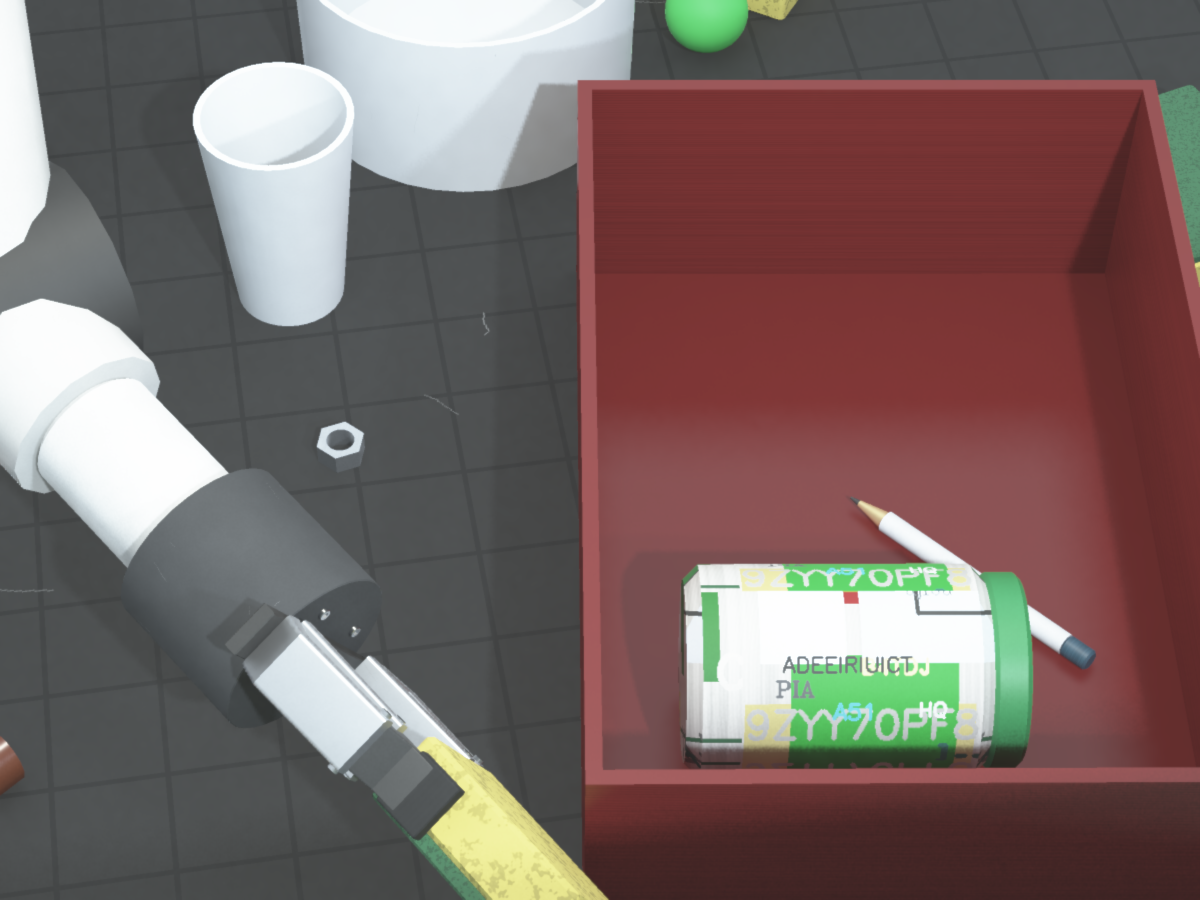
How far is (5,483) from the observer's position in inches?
49.18

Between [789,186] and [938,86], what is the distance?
87 mm

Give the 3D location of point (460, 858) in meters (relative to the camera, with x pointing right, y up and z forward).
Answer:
(-0.049, -0.143, 0.978)

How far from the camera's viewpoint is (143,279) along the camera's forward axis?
4.378 ft

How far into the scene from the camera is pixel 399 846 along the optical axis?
112.5 centimetres

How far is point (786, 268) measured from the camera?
1.335 metres

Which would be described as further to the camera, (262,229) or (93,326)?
(262,229)

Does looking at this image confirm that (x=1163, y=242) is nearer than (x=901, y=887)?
No

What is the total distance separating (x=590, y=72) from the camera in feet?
4.438

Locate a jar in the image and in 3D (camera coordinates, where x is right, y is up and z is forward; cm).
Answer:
[853,667], at (9.9, -8.5, 108.6)

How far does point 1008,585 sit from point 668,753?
0.158m

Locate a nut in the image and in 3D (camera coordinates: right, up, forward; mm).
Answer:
(337, 438), at (-119, 5, 1263)

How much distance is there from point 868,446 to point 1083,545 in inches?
4.23

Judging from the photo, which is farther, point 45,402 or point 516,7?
point 516,7

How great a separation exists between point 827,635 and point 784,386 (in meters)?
0.225

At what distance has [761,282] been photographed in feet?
4.375

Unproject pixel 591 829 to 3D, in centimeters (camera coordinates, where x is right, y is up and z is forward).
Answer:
(-0.3, -13.9, 102.4)

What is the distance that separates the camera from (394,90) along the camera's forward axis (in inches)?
52.49

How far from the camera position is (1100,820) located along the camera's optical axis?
102.3 cm
